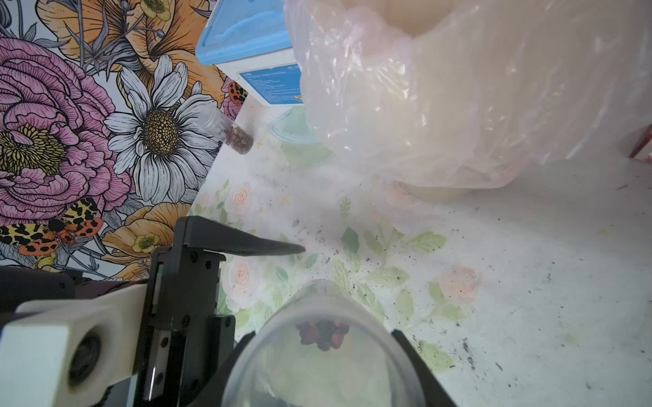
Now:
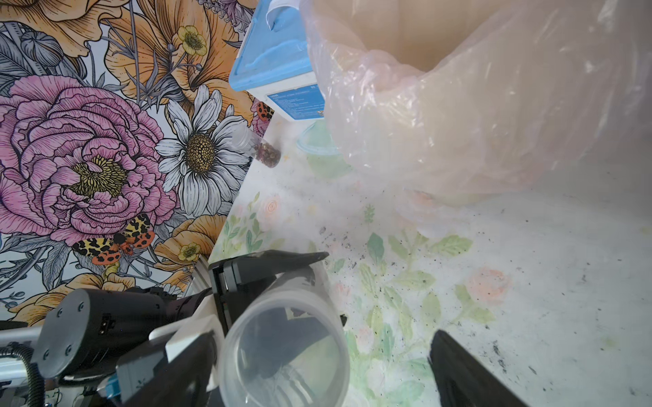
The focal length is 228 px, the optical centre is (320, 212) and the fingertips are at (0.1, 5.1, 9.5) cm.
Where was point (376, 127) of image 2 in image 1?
[361, 99]
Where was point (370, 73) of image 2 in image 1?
[357, 29]
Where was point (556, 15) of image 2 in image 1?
out of view
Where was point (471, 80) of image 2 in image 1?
[475, 47]
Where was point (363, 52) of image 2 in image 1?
[348, 12]
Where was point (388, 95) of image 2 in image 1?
[377, 59]
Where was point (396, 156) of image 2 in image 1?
[381, 137]
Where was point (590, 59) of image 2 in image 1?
[600, 36]
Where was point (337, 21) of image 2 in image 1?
out of view
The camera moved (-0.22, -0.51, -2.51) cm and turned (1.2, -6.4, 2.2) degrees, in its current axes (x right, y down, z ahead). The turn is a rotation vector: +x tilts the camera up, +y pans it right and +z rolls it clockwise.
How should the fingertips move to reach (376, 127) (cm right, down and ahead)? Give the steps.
In image 1: (361, 99)
Lens distortion: small
With the camera's turn undone = (361, 99) rotated by (-1.2, 6.4, -2.2) degrees = (383, 100)
Disparity in y = 100 - 127 = -27 px
Pixels from centre = 100 - 212 = -112 px
Depth = (focal length * move down - pixels from centre * move ahead) / disparity = (228 * (-0.51) - (-112) * (-2.51)) / (-27) = (-116.28 - 281.12) / (-27) = -397.4 / (-27) = 14.7 cm
Right of the camera ≈ 3.6 cm
Down from the camera ≈ -5.1 cm
Offset = (right, down, depth) - fingertips = (3.6, -5.1, 14.7) - (0.1, 5.1, 9.5) = (3.5, -10.2, 5.2) cm
Between the fingers? no
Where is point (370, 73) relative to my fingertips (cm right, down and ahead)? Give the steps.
In image 1: (357, 29)
Lens distortion: small
With the camera's turn undone = (357, 29) rotated by (-1.2, 6.4, -2.2) degrees = (376, 31)
Disparity in y = 31 - 73 = -42 px
Pixels from centre = 31 - 212 = -181 px
Depth = (focal length * move down - pixels from centre * move ahead) / disparity = (228 * (-0.51) - (-181) * (-2.51)) / (-42) = (-116.28 - 454.31) / (-42) = -570.59 / (-42) = 13.6 cm
Right of the camera ≈ 3.0 cm
Down from the camera ≈ -7.7 cm
Offset = (right, down, depth) - fingertips = (3.0, -7.7, 13.6) - (0.1, 5.1, 9.5) = (2.9, -12.8, 4.1) cm
Between the fingers? no
